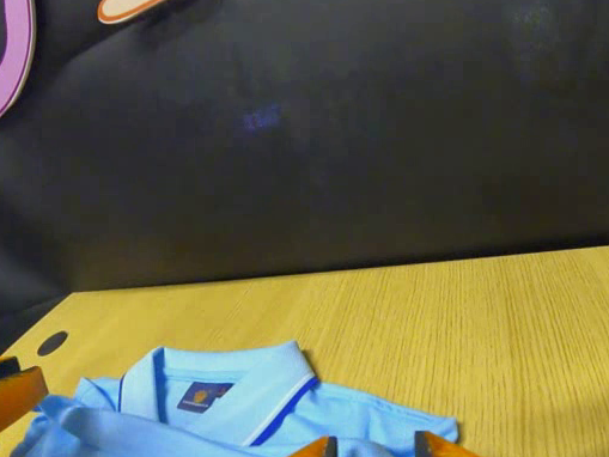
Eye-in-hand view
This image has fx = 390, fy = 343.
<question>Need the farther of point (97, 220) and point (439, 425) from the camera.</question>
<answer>Point (97, 220).</answer>
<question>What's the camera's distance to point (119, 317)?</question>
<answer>434 millimeters.</answer>
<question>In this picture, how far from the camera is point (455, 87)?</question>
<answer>261 millimeters.</answer>
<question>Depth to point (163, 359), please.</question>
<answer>305 millimeters.</answer>
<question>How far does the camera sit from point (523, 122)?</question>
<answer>257 millimeters.</answer>
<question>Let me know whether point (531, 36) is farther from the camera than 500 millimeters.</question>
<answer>No.</answer>
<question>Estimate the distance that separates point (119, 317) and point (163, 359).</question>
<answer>170 millimeters.</answer>
